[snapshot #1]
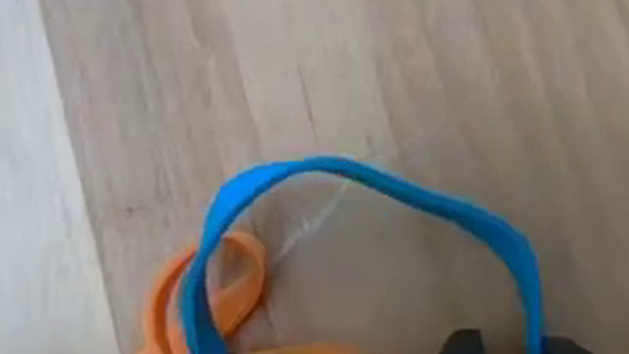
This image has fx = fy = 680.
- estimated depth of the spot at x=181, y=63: 4.1 inches
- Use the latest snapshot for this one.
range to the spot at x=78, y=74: 4.1 inches
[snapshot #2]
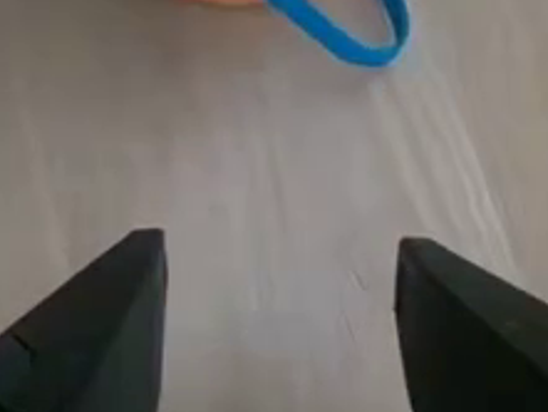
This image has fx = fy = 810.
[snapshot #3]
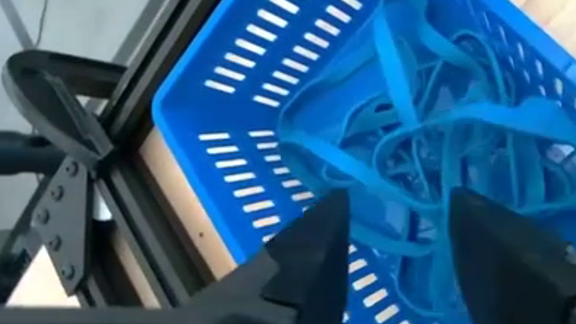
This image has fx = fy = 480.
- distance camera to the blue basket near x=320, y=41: 7.6 inches
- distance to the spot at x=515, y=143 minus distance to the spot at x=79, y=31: -73.1 inches
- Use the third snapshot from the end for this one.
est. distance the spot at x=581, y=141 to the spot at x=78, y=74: 2.9 inches
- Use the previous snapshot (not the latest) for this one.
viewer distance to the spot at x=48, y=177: 6.5 inches
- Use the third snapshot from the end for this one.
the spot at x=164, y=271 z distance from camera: 3.9 inches
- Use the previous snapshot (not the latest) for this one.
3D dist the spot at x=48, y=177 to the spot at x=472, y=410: 4.2 inches
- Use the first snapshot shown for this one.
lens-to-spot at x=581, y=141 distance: 4.0 inches
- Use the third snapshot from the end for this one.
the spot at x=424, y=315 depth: 3.9 inches
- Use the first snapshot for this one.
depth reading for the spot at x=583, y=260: 3.9 inches
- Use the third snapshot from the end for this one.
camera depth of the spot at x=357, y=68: 4.0 inches
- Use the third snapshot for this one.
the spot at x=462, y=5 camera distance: 5.5 inches
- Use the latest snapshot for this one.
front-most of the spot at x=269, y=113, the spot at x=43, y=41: the spot at x=269, y=113
